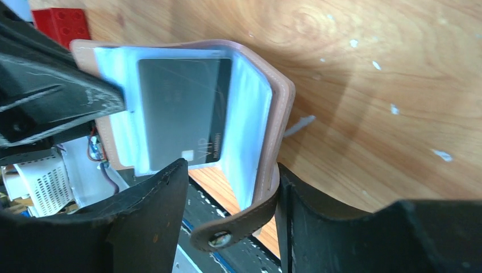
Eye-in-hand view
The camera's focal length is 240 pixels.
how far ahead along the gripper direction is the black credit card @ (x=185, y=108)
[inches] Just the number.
1.2
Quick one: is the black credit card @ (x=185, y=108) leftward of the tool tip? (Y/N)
Y
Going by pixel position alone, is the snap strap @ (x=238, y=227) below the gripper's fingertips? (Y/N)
Y
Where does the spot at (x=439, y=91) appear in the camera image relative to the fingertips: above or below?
above
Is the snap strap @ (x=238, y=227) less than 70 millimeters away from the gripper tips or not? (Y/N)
Y
